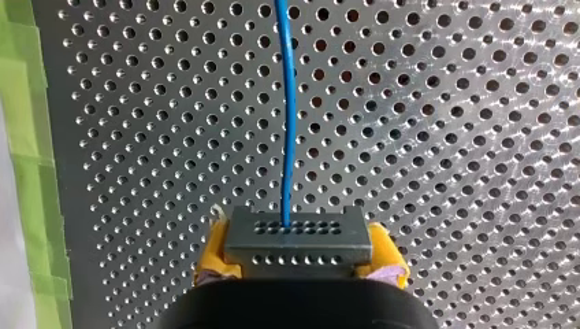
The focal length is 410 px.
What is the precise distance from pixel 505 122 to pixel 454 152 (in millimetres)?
39

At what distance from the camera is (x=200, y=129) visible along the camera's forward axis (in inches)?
12.96

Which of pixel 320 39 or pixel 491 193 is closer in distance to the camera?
pixel 320 39

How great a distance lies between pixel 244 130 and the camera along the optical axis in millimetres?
322

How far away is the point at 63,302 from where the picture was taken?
41.8cm

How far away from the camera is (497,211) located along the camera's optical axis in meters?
0.32

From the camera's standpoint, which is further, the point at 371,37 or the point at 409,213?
the point at 409,213

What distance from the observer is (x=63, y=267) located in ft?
1.31

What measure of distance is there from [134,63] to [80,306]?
257 millimetres

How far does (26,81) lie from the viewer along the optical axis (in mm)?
328

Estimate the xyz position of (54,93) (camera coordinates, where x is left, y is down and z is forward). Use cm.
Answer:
(18.9, -6.5, 32.9)

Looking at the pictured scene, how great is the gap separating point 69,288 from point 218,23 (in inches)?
11.81

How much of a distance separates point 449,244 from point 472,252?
0.02 metres

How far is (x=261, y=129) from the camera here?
320mm

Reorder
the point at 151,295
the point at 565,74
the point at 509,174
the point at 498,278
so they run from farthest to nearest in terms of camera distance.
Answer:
1. the point at 151,295
2. the point at 498,278
3. the point at 509,174
4. the point at 565,74

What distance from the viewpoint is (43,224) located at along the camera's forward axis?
0.38m

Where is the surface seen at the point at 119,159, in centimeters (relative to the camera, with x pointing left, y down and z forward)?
(14.5, -1.4, 34.9)
